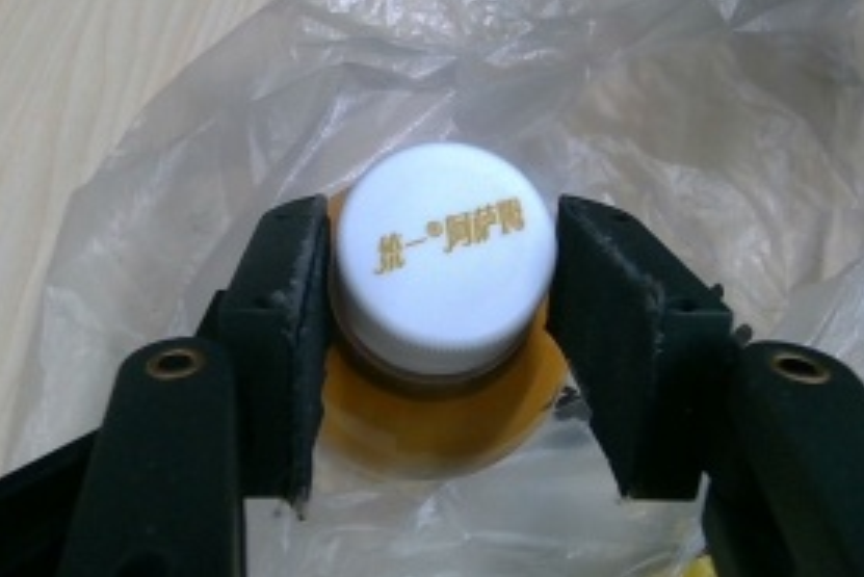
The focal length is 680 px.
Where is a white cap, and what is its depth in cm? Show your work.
Pixel: (441, 260)
Edge pixels: (446, 145), (446, 382)
Size in the image = 382 - 145 = 237 px
True size ≈ 3.3 cm
Distance from the camera = focal length · true size / size in the image = 680 · 3.3 / 237 = 9.5 cm
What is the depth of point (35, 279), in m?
0.252
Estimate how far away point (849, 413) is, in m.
0.060
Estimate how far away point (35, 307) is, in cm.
24.8
